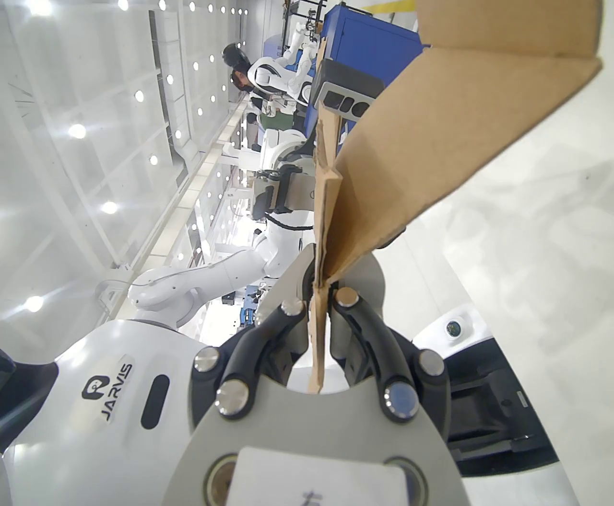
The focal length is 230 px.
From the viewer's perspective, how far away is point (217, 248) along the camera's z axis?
5.59 m

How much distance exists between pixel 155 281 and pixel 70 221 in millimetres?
3900

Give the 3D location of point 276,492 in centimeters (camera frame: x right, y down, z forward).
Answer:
(-0.8, 4.9, 4.2)

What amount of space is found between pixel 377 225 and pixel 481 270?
323 mm

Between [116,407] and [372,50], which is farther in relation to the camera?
[372,50]

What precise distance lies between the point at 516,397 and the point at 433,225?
0.57m

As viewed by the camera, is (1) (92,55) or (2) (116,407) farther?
(1) (92,55)

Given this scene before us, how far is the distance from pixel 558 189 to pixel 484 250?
0.11 metres

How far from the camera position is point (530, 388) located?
0.24m

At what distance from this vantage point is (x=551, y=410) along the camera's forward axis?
0.22m

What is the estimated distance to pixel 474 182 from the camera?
0.35 m

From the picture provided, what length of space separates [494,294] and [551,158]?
0.568 ft

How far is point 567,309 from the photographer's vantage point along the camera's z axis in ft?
0.72

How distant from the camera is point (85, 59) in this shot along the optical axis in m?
2.82

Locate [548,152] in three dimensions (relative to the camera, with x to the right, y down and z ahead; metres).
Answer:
(0.264, -0.104, 0.254)

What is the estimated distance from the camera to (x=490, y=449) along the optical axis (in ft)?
1.88

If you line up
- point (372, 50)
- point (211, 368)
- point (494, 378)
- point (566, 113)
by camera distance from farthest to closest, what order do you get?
point (372, 50) > point (494, 378) > point (566, 113) > point (211, 368)

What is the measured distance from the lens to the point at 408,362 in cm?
7.2

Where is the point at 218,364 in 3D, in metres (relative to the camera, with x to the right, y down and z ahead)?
(-0.031, 0.038, 0.070)

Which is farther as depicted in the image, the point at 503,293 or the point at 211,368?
the point at 503,293

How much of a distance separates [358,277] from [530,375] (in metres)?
0.29

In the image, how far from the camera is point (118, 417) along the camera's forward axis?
0.838ft

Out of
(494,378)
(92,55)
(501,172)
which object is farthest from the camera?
(92,55)
